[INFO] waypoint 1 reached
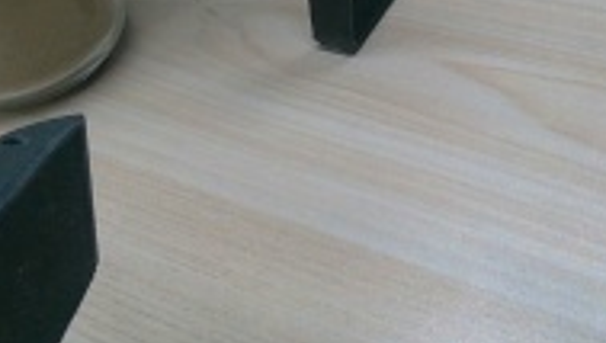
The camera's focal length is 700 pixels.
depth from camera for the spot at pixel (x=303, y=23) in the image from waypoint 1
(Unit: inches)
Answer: 6.8 inches from the camera.
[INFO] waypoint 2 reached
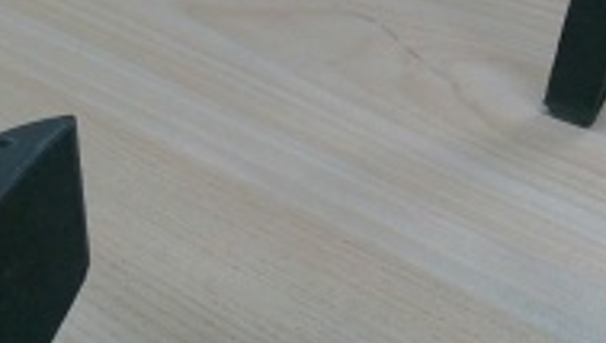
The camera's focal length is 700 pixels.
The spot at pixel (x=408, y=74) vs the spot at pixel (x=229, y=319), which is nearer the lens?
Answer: Closer: the spot at pixel (x=229, y=319)
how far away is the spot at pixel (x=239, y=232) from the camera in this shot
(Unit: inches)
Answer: Depth: 5.0 inches.
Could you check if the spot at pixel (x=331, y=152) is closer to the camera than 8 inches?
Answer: Yes
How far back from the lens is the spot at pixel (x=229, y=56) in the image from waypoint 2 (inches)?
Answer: About 6.5 inches from the camera.
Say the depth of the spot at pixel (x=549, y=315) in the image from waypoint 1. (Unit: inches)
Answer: It's roughly 4.4 inches from the lens.
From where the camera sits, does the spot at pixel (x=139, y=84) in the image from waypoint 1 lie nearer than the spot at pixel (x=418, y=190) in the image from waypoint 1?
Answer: No
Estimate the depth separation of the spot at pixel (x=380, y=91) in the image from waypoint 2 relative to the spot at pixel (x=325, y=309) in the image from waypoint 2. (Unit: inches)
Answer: Depth difference is 1.5 inches.
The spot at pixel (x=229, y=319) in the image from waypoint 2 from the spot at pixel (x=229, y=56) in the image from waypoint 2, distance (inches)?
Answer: I'd say 2.8 inches.
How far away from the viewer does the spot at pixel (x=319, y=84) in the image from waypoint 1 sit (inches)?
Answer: The camera is 6.1 inches from the spot at pixel (x=319, y=84) in the image from waypoint 1.
